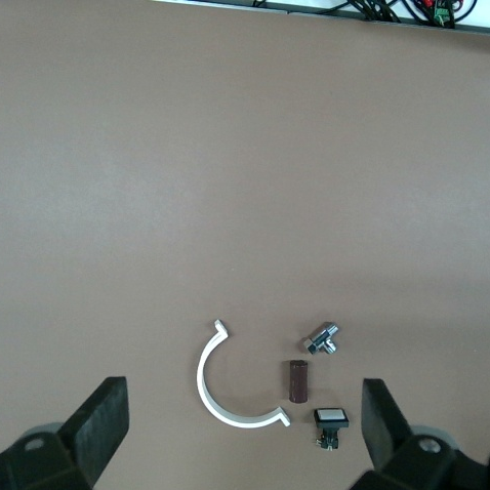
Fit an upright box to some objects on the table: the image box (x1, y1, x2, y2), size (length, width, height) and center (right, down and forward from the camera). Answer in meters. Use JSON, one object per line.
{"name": "white curved plastic handle", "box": [197, 320, 290, 428], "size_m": [0.194, 0.094, 0.020], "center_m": [-0.022, 0.223, 0.626]}
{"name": "dark brown cylinder", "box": [289, 360, 308, 404], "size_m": [0.066, 0.024, 0.022], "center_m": [0.084, 0.216, 0.626]}

